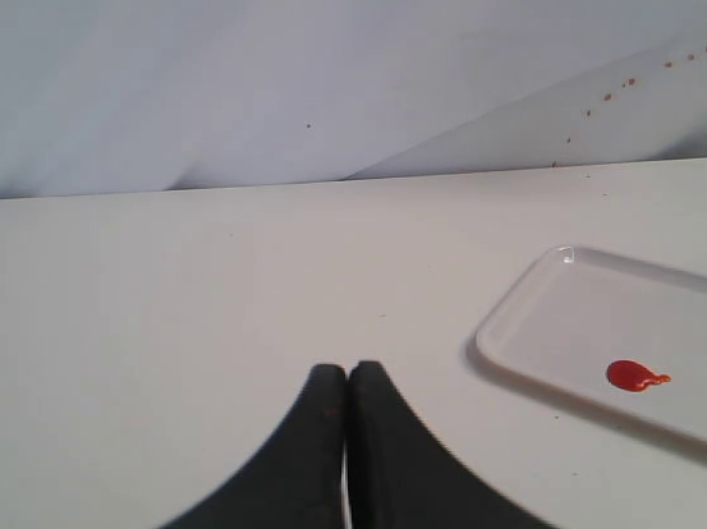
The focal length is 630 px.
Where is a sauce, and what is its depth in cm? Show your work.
Location: (634, 375)
Edge pixels: (606, 376), (669, 376)
Size in pixels = 669 − 606 = 63 px
Physical size ≈ 3.9 cm
Depth = focal length × physical size ÷ size in pixels = 630 × 3.9 ÷ 63 = 39.0 cm
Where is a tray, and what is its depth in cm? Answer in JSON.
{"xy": [549, 323], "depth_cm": 45.9}
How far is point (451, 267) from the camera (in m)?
0.537
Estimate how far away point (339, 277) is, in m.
0.529
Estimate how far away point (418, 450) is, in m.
0.087
